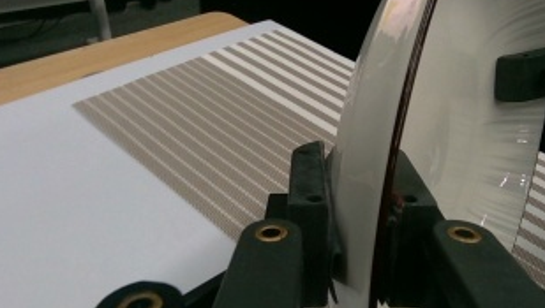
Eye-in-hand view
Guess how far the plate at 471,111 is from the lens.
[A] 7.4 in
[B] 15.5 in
[A] 7.4 in
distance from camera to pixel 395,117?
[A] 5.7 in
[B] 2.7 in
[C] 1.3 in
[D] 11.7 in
[B] 2.7 in
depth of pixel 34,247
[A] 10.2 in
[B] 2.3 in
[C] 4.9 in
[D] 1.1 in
[A] 10.2 in
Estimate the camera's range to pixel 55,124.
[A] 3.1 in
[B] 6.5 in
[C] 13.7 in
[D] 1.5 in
[C] 13.7 in
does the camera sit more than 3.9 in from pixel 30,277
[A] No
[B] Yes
[B] Yes
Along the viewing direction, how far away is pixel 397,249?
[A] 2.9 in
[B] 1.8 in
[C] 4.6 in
[A] 2.9 in
